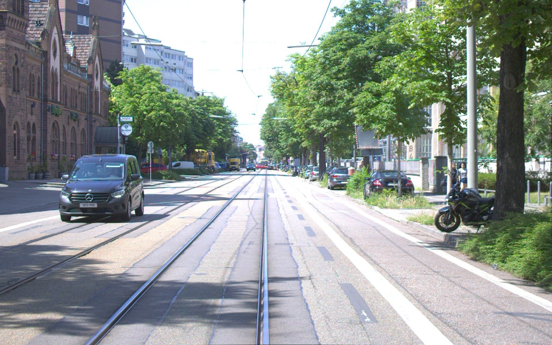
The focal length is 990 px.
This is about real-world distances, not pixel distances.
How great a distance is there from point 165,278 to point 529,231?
636 cm

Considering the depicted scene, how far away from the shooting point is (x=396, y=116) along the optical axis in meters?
36.6

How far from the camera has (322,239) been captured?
20826 mm

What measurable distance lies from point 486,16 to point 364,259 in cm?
810

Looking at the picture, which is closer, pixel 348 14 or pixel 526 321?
pixel 526 321

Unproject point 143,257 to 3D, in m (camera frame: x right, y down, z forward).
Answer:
(-2.16, 1.44, 16.23)

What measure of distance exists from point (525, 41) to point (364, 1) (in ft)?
98.4

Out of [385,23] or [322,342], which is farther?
[385,23]

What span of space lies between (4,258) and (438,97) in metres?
13.2

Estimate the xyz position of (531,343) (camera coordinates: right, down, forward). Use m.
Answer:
(2.30, 1.55, 8.81)

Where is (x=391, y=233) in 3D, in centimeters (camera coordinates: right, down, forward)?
(279, 153, 2348)

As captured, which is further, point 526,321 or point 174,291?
point 174,291

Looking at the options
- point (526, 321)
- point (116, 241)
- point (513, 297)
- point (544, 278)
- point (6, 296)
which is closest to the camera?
point (526, 321)

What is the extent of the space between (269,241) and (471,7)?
24.9 ft

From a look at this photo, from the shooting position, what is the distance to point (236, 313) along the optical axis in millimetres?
10299

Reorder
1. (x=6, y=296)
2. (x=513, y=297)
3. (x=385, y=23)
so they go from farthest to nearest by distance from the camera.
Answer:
1. (x=385, y=23)
2. (x=513, y=297)
3. (x=6, y=296)

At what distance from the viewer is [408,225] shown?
1095 inches

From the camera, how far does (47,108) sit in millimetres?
65561

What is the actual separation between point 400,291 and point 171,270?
3726mm

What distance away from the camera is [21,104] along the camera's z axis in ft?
191

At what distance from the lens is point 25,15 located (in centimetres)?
5830

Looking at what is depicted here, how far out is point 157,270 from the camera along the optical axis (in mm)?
14265

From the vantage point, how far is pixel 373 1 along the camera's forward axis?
4814 cm
